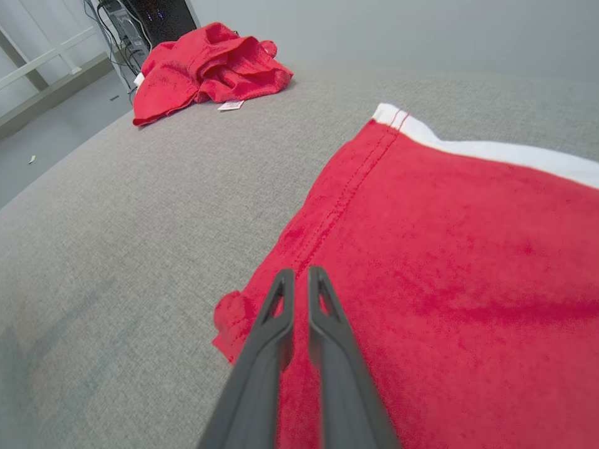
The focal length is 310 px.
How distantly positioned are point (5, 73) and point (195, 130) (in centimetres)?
251.6

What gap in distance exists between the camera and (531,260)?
0.114 metres

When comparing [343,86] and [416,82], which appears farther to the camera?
[343,86]

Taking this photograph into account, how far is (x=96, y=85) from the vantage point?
209.9 cm

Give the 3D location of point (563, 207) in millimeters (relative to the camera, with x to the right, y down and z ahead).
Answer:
(102, -6, 117)

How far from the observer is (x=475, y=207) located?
0.424 feet

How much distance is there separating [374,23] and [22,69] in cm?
242.9

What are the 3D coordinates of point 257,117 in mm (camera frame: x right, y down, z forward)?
(-42, -106, 313)

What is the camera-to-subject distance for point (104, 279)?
21.4cm

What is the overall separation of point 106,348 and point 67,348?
3.6 cm

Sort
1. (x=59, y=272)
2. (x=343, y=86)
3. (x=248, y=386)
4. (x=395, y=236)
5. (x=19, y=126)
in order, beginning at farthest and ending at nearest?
(x=19, y=126)
(x=343, y=86)
(x=59, y=272)
(x=395, y=236)
(x=248, y=386)

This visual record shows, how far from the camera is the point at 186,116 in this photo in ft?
1.201

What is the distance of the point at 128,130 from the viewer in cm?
39.9

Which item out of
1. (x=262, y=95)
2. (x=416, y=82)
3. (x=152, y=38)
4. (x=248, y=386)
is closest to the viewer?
(x=248, y=386)

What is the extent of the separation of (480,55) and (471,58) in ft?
0.049

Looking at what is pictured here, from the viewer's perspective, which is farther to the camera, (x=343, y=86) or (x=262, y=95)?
(x=262, y=95)

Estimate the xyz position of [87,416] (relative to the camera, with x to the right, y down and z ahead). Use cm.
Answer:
(-11.7, 10.5, 15.6)

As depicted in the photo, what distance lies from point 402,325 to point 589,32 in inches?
21.82

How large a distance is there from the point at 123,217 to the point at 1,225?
220mm

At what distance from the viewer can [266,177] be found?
23.5 centimetres

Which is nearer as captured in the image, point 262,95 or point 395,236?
point 395,236

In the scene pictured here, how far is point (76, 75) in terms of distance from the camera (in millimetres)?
2114

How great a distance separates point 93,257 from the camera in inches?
9.24
